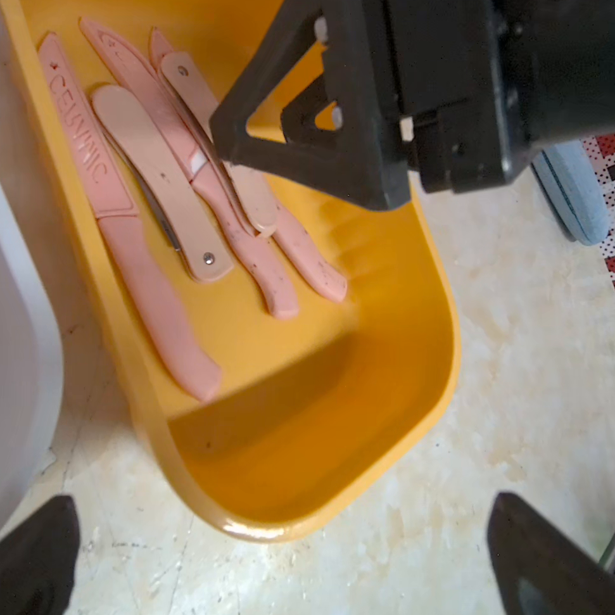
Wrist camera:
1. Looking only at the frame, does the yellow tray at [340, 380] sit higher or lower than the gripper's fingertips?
Higher
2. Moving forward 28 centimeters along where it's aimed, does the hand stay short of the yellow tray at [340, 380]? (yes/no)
No
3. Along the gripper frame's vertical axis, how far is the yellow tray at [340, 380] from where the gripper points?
7.1 centimeters down
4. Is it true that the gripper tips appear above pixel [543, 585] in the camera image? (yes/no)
Yes
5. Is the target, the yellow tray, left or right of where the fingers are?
Right
